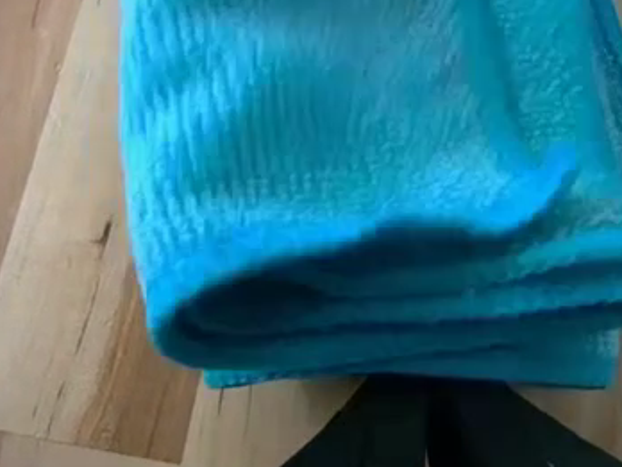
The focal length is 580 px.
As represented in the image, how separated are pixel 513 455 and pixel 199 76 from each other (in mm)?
62

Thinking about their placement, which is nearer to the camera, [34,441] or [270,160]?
[270,160]

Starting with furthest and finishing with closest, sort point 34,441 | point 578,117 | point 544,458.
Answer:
point 34,441
point 578,117
point 544,458

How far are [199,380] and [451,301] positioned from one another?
51 mm

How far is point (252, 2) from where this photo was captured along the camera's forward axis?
0.08 m

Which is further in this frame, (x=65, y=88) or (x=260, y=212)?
(x=65, y=88)

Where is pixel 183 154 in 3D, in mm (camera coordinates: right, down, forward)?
(-16, -10, 77)

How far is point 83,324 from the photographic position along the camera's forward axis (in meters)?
0.11

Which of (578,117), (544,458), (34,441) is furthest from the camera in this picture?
(34,441)

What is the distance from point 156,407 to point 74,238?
0.117ft

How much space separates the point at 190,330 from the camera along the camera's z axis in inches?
3.05

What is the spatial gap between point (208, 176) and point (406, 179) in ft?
0.08

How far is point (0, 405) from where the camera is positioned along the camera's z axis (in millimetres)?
108

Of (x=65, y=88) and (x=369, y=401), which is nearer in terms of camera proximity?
(x=369, y=401)

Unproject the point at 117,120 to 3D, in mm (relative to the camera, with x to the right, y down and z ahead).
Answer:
(-38, -22, 120)

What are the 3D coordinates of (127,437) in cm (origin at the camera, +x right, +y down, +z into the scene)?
(-3.2, 3.6, 10.4)

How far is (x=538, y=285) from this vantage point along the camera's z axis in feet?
0.25

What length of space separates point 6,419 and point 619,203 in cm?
10.8

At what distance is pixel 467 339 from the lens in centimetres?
8.0

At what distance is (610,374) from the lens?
88 millimetres

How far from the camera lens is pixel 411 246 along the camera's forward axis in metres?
0.07

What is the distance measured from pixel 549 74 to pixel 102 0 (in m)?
0.09

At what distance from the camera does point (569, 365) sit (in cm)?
8.6
